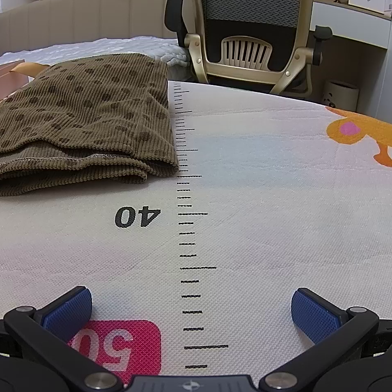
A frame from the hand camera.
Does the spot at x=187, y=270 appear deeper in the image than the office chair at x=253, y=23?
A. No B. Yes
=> A.
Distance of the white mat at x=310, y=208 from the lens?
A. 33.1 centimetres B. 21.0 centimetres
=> B.
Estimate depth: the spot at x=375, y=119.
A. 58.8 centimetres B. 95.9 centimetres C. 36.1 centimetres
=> C.
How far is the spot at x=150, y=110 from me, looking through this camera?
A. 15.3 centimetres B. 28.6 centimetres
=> B.
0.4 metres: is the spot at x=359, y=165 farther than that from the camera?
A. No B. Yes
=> A.
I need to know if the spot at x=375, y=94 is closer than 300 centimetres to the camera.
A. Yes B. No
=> A.
